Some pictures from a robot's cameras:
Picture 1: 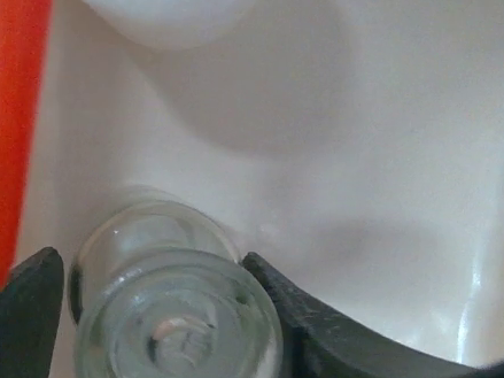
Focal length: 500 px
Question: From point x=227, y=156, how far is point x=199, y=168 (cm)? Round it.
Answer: 1 cm

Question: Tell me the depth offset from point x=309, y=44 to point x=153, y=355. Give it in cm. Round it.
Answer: -8 cm

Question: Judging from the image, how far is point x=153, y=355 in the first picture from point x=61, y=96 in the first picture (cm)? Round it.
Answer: 10 cm

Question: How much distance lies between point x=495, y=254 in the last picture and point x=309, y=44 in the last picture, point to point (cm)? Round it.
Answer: 10 cm

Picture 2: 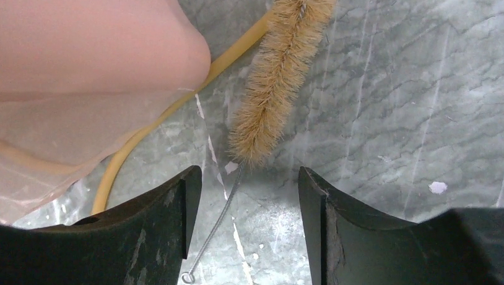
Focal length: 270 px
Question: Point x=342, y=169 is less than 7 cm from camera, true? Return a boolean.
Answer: false

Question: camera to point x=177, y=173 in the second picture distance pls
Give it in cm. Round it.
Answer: 18 cm

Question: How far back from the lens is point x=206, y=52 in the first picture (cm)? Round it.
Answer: 17 cm

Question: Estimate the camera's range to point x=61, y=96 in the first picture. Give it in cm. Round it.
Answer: 16 cm

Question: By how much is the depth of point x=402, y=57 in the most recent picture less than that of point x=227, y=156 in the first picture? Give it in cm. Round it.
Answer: 5 cm

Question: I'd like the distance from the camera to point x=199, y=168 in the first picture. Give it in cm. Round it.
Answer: 17 cm

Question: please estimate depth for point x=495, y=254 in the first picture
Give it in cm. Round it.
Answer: 20 cm

